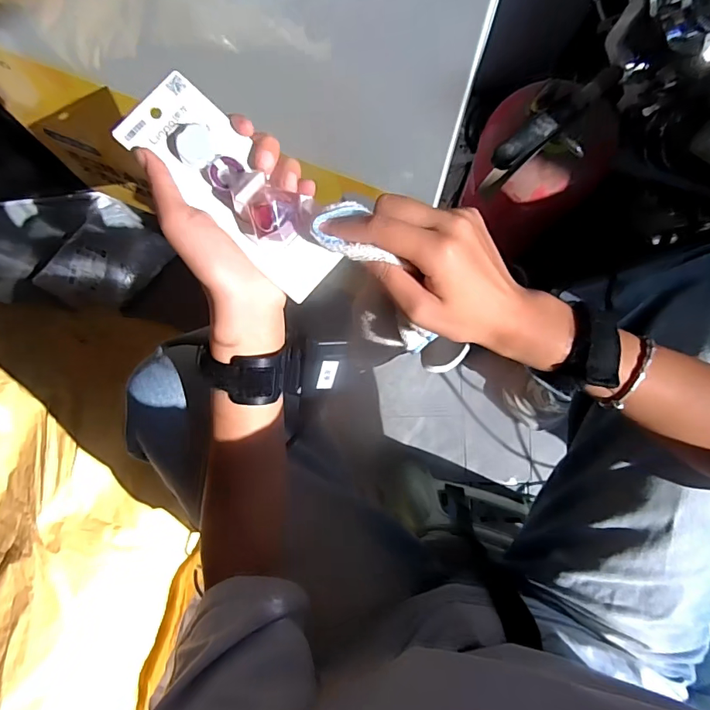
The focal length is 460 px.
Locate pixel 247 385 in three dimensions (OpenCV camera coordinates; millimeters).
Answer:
(-72, 21, 299)

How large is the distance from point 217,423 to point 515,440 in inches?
25.64

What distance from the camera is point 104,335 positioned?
77.8cm

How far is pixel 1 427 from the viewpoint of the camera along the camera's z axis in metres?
0.77

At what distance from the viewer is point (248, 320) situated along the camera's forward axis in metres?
0.29

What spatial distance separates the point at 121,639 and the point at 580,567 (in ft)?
2.69

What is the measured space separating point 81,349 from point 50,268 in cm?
24.2

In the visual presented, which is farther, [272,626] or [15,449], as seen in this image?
[15,449]

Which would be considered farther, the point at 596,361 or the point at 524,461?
the point at 524,461

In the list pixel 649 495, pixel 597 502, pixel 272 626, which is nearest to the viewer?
pixel 272 626

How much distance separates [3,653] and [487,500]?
0.83m

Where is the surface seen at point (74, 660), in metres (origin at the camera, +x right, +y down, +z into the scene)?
(-0.491, 0.534, 0.765)

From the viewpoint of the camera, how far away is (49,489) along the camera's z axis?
2.380ft

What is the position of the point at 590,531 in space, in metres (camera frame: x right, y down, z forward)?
(0.208, 0.158, 0.418)

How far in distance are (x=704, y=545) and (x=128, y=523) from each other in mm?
756

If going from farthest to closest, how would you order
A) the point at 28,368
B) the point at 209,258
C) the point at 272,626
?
the point at 28,368, the point at 272,626, the point at 209,258

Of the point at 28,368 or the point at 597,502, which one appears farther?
the point at 28,368

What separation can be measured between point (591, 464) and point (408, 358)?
1.410 ft

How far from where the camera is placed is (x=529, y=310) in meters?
0.31

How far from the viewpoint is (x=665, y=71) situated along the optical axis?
1.704 ft

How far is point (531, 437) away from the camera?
0.82m

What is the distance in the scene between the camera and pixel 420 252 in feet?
0.89

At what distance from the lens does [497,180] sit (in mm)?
437
